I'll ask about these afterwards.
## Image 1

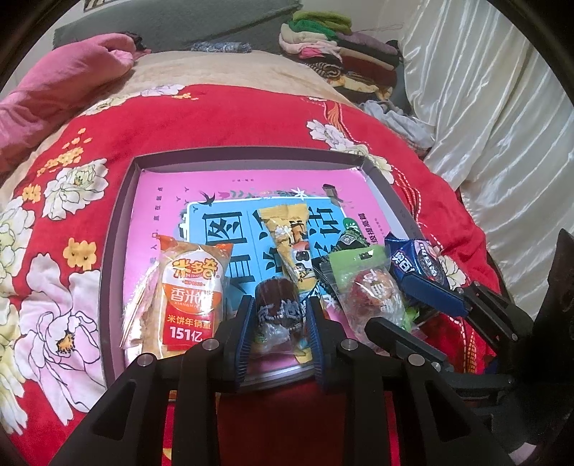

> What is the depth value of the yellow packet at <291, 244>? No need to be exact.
0.15 metres.
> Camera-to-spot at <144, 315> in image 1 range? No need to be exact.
0.11 metres.
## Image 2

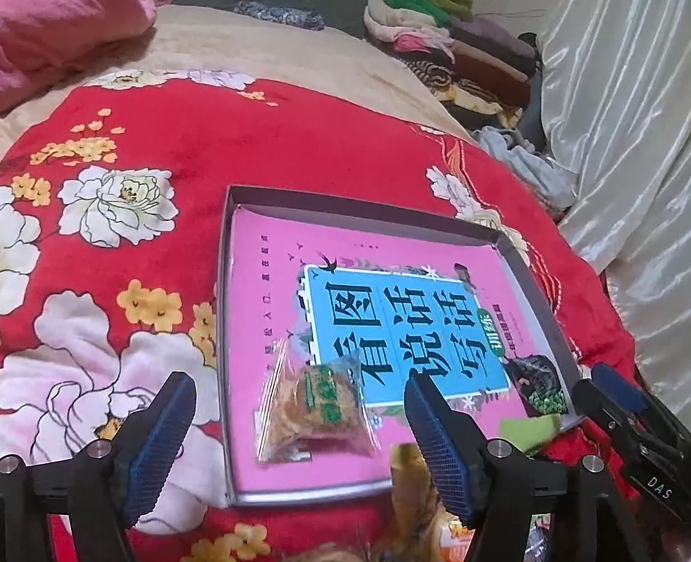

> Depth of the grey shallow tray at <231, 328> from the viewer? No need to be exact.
0.21 metres.
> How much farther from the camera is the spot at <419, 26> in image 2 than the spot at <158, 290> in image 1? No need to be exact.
1.21 metres.
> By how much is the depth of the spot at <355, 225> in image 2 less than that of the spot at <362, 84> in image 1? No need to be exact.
0.92 metres.
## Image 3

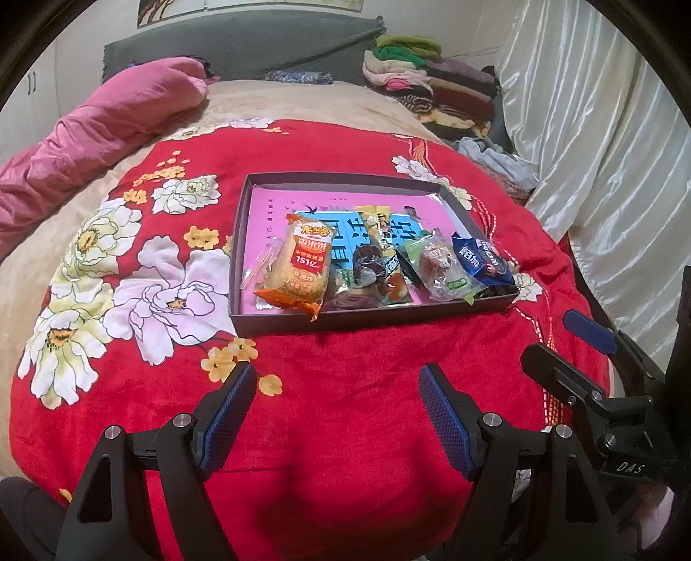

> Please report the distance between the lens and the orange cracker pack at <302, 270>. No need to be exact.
0.20 metres.
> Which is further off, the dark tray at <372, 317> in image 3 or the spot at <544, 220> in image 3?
The spot at <544, 220> in image 3.
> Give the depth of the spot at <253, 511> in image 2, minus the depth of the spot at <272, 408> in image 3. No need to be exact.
-0.04 metres.
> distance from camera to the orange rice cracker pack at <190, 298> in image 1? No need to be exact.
0.11 metres.
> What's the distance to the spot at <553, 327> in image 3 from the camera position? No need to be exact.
0.27 metres.
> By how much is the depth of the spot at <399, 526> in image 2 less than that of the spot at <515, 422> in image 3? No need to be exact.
0.07 metres.
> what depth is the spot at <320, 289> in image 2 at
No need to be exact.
0.26 metres.
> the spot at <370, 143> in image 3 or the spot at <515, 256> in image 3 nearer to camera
The spot at <515, 256> in image 3.
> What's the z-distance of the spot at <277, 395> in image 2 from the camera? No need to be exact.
0.17 metres.
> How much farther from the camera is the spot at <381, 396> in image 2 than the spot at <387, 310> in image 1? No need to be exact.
0.09 metres.
